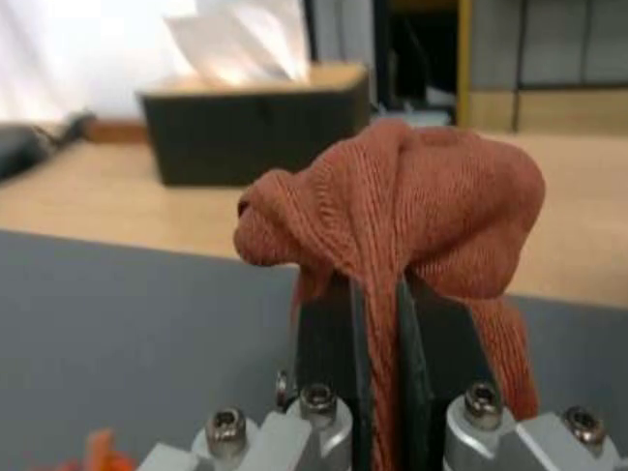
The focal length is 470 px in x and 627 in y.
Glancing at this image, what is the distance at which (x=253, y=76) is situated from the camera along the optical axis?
500 mm

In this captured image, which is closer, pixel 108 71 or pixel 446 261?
pixel 446 261

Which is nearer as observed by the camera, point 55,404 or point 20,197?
point 55,404

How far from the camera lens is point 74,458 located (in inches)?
10.63

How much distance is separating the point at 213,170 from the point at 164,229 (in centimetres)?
8.2

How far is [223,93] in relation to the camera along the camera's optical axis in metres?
0.490

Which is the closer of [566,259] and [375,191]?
[375,191]

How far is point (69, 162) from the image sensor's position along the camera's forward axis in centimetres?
65.4

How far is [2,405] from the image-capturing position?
31.2 cm

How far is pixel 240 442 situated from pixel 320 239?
5.8cm

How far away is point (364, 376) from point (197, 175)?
18.61 inches

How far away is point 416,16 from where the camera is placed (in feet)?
7.237

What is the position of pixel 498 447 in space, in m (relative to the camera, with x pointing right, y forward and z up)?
(0.031, 0.076, -0.027)

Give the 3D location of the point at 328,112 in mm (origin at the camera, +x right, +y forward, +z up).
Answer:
(15, 474, 91)

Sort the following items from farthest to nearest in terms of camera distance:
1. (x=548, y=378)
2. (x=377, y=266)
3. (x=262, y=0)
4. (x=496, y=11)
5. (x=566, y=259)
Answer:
(x=496, y=11) → (x=262, y=0) → (x=566, y=259) → (x=548, y=378) → (x=377, y=266)

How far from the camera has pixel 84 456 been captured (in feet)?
0.887

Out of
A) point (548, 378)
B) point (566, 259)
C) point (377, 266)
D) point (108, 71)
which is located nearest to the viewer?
point (377, 266)

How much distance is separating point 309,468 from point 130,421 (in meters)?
0.248

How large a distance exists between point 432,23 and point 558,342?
2099 mm

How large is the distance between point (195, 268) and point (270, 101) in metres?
0.154

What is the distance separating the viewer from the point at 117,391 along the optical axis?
310mm

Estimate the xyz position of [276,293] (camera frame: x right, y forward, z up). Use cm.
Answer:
(-2.9, 37.1, -3.5)

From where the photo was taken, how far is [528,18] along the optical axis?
232.2 cm
